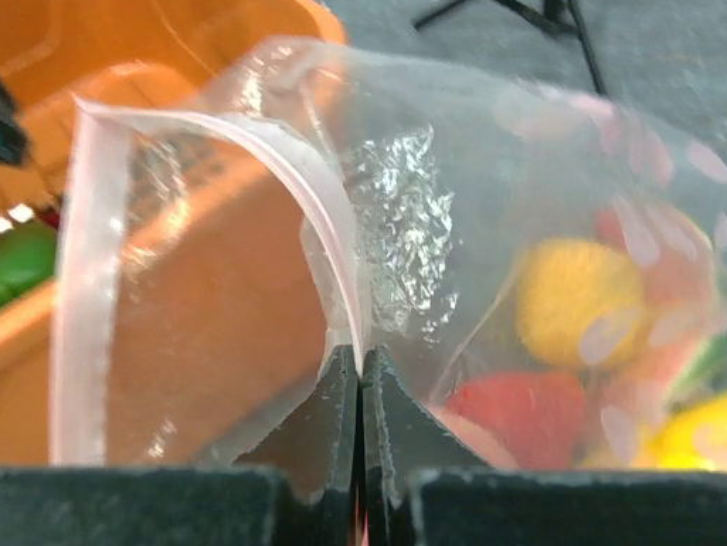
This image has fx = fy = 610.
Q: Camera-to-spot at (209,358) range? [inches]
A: Somewhere near 8.7 inches.
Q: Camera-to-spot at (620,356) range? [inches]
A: Somewhere near 10.7 inches.
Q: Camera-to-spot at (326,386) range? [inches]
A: Somewhere near 4.5 inches.
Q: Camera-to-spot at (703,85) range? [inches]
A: Somewhere near 16.4 inches.
